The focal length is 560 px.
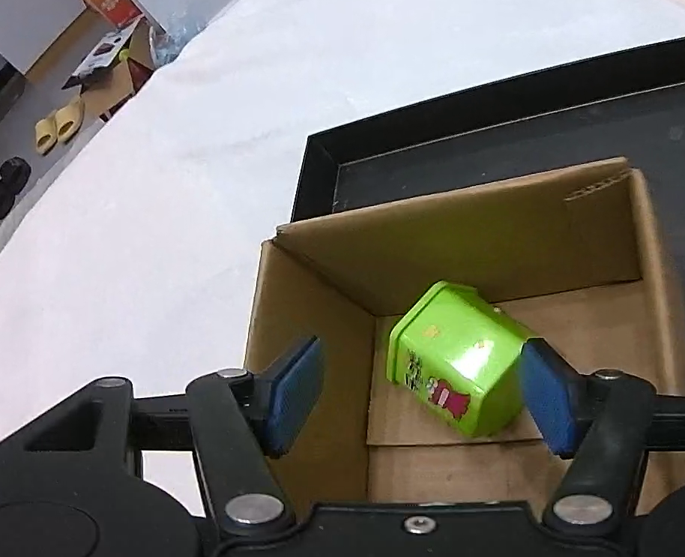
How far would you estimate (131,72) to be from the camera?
1.375m

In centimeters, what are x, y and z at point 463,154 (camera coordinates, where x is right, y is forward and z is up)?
(7.2, 32.3, 7.4)

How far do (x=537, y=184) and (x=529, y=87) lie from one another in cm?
13.3

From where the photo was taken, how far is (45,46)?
90.57 inches

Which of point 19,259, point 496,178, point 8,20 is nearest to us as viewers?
point 496,178

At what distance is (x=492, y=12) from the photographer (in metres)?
0.368

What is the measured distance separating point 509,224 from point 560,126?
12.7 centimetres

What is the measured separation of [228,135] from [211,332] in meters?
0.184

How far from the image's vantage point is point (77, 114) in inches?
69.33

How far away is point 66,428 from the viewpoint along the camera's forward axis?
8.3 centimetres

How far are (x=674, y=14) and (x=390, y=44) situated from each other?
0.219 metres

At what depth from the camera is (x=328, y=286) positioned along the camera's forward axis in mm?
260

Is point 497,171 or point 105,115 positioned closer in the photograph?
point 497,171

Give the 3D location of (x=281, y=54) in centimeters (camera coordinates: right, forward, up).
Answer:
(-6.1, 48.5, 20.4)

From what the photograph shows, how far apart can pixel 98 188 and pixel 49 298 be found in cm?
13.0

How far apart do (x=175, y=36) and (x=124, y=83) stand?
0.195m

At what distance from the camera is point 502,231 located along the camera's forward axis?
208 mm

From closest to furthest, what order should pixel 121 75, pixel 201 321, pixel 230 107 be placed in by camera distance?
1. pixel 201 321
2. pixel 230 107
3. pixel 121 75

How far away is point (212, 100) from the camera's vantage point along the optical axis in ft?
1.683

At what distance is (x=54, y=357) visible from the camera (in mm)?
480

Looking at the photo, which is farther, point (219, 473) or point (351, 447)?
point (351, 447)

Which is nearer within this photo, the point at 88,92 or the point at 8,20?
the point at 88,92

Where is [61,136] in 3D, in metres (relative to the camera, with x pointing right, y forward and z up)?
(-1.011, 1.764, 0.465)
